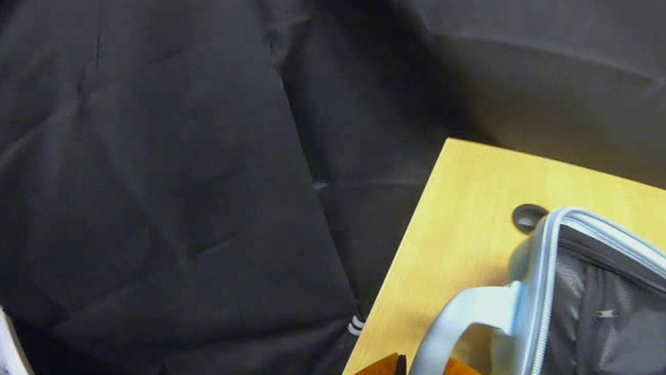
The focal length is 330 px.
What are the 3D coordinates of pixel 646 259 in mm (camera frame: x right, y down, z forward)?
(260, 64, 172)

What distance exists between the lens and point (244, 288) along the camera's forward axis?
22.64 inches

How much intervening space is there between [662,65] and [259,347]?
3.004 feet

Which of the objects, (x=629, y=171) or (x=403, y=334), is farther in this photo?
(x=629, y=171)

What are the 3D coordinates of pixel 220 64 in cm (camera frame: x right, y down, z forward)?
(-16.4, -18.7, 39.7)

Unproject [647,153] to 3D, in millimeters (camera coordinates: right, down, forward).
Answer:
(438, -73, 300)

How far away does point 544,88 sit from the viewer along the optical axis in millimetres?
338

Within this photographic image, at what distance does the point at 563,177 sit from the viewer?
0.369 meters

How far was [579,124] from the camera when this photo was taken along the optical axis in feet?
1.121

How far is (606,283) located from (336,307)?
1.764 feet

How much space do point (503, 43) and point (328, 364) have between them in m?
0.793

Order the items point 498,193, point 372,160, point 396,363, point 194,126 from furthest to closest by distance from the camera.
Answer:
point 372,160 > point 194,126 > point 498,193 > point 396,363

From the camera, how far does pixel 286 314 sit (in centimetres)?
61.7

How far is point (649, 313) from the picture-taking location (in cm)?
15.9

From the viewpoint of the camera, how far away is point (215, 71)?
39.9cm

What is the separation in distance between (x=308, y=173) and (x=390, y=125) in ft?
0.501

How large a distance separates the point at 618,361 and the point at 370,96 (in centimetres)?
47.5

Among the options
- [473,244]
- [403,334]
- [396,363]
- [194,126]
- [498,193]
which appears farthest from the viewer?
[194,126]

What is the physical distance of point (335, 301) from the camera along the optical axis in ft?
2.073

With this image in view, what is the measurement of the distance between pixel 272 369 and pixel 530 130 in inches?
29.90

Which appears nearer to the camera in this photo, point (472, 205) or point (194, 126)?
point (472, 205)

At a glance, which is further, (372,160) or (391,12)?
(372,160)

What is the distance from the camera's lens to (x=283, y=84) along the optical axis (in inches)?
17.65
